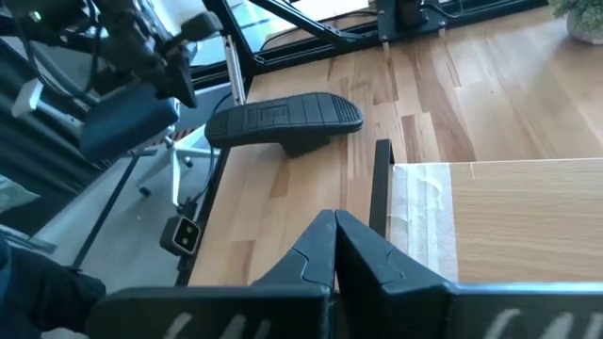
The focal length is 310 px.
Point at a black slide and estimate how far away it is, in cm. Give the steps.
Position in the image: (296, 121)
Opposite edges: (208, 141), (360, 114)
Size in pixels = sqrt((360 - 208)^2 + (141 - 114)^2) = 154 px
Physical size: about 24.3 cm
Distance = focal length * physical size / size in pixels = 310 * 24.3 / 154 = 48.9 cm
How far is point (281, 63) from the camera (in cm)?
70.0
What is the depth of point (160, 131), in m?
1.484
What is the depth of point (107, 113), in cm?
154.1
